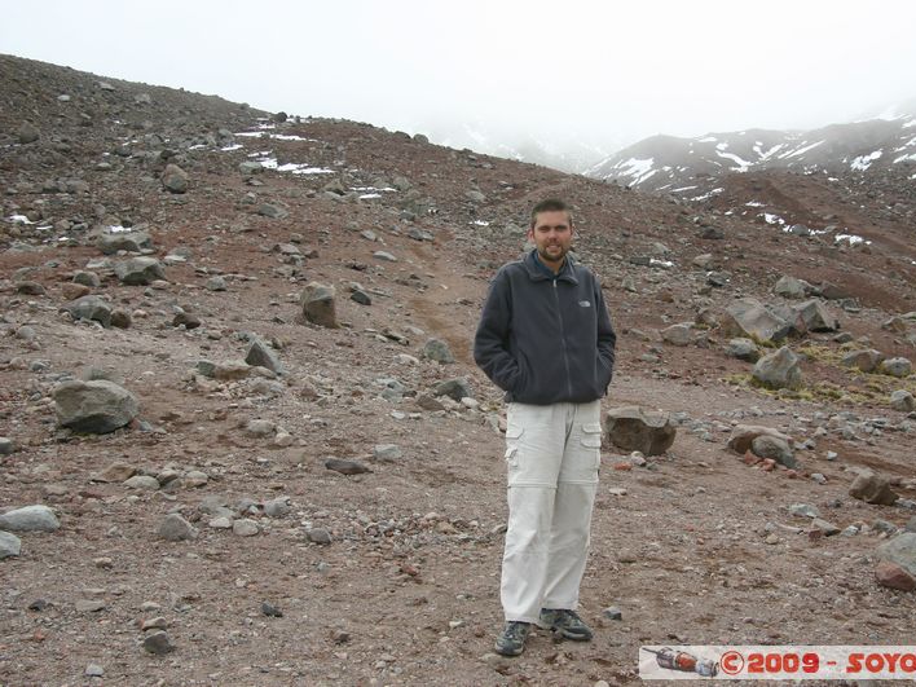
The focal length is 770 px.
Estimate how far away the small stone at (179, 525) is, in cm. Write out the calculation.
Opposite edges: (157, 531), (196, 531)
Physical size ≈ 28.8 cm
Apparent size = 196 − 157 = 39 px
Distance from the camera = focal length × physical size / apparent size = 770 × 28.8 / 39 = 568.6 cm
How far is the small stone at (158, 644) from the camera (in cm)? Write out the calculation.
Opposite edges: (141, 645), (174, 645)
Physical size ≈ 17.7 cm
Apparent size = 174 − 141 = 33 px
Distance from the camera = focal length × physical size / apparent size = 770 × 17.7 / 33 = 413.0 cm
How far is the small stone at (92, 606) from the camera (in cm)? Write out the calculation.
Opposite edges: (74, 606), (105, 607)
Physical size ≈ 18.2 cm
Apparent size = √((105 − 74)² + (607 − 606)²) = 31 px
Distance from the camera = focal length × physical size / apparent size = 770 × 18.2 / 31 = 452.1 cm
